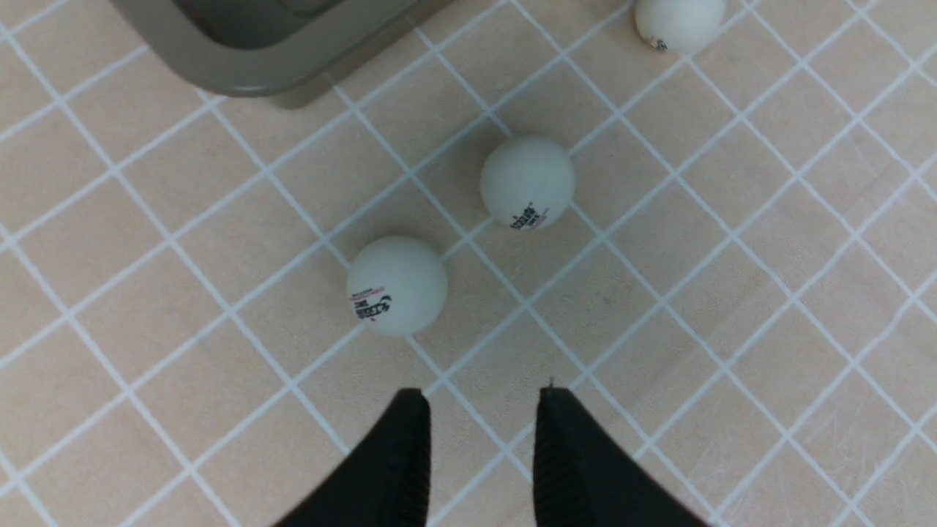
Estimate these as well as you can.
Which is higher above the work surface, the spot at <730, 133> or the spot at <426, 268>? the spot at <426, 268>
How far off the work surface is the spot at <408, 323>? 29 millimeters
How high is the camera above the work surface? 276 millimeters
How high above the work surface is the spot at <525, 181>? 36 millimeters
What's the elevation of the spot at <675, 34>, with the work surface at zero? 24 millimeters
